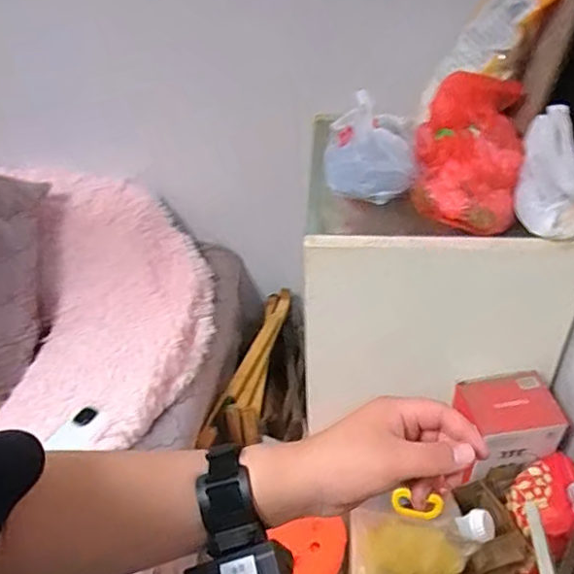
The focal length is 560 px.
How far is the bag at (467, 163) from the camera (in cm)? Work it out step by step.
Edges: (469, 71), (470, 234)
Physical size ≈ 31.1 cm
Apparent size = sqrt((470 - 469)^2 + (234 - 71)^2) = 163 px
Depth = focal length * physical size / apparent size = 560 * 31.1 / 163 = 106.8 cm
